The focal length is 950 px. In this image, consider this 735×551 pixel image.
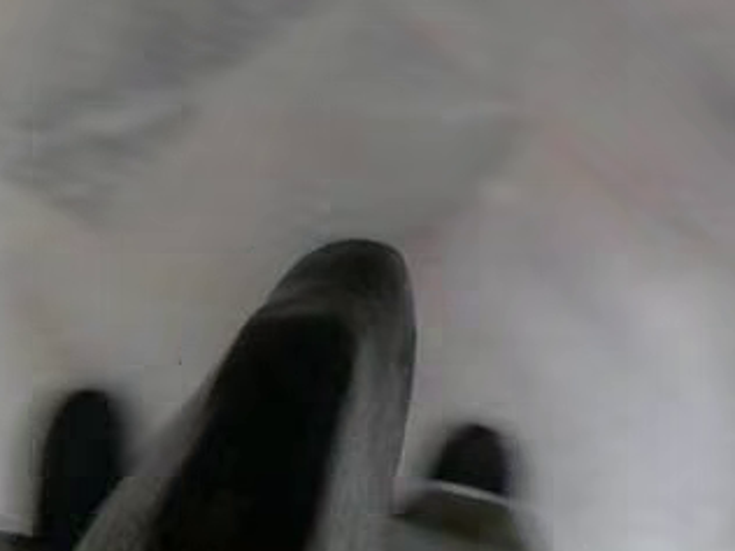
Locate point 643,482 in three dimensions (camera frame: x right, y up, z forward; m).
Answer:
(0.174, -0.130, 0.586)

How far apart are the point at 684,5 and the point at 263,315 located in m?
0.711

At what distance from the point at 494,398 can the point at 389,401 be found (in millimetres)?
536

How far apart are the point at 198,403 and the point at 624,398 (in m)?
0.565

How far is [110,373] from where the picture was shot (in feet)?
2.199

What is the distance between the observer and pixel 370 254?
10.0 cm

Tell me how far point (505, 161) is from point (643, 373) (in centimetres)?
17.9

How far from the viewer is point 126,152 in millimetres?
726

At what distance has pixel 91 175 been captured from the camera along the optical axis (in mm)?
727

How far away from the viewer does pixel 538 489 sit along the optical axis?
0.598 metres

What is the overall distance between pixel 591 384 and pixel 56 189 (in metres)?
0.419

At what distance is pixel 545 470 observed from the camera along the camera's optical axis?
599 mm

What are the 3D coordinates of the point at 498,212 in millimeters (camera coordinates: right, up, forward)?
(93, 44, 654)

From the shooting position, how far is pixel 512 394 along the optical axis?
0.614m

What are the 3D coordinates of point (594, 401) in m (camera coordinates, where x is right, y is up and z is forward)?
(0.147, -0.081, 0.603)

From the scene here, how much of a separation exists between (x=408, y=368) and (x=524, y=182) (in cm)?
57.0

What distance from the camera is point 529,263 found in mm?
636

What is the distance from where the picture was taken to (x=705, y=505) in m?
0.576
